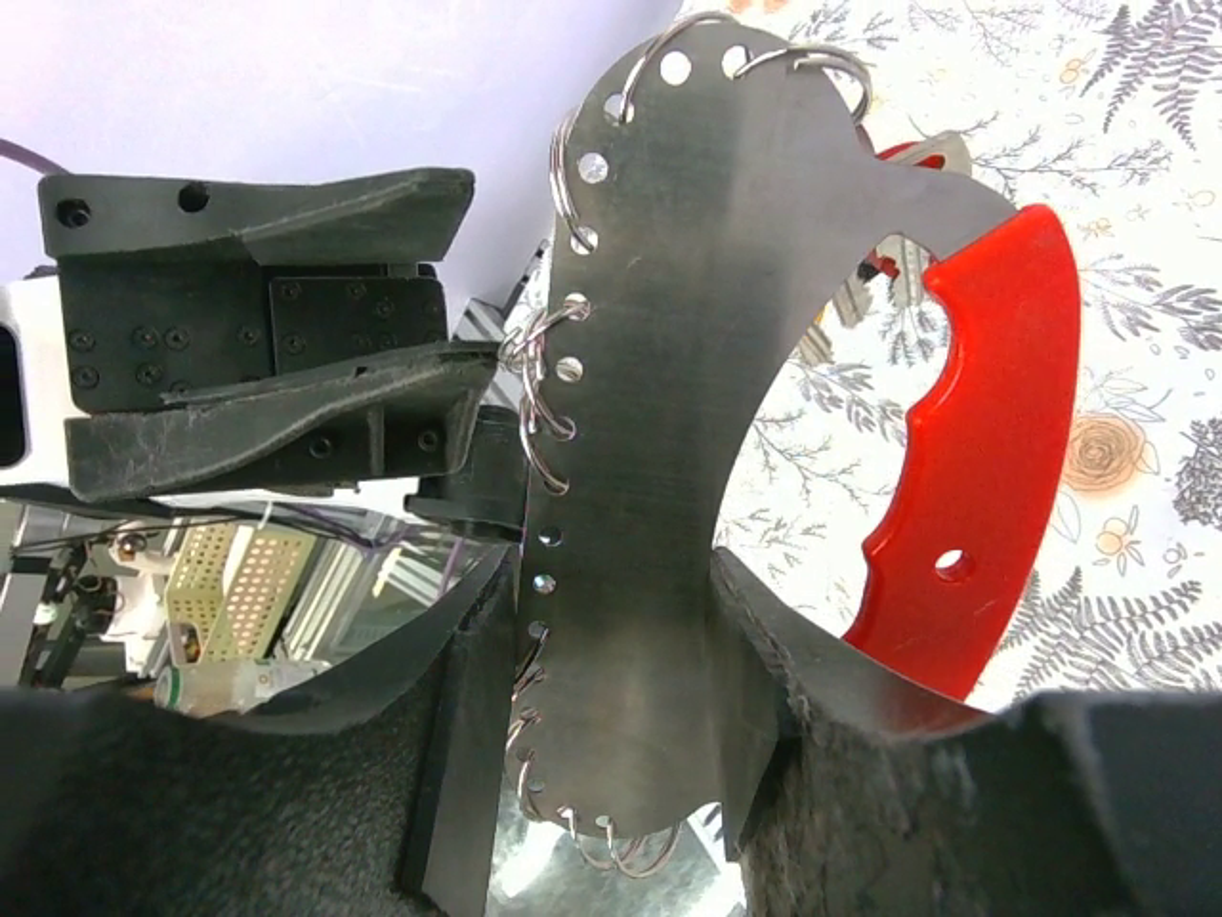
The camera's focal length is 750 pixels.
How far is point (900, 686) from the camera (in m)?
0.082
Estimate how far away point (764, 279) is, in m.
0.113
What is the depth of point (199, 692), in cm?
73.6
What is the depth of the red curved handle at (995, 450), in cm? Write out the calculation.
Actual size ≈ 2.5 cm
Edge pixels: (909, 431), (1059, 465)
Size in the image = √((1059 − 909)² + (465 − 431)²) = 154 px
Distance = focal length × actual size / size in the image = 750 × 2.5 / 154 = 12.2 cm
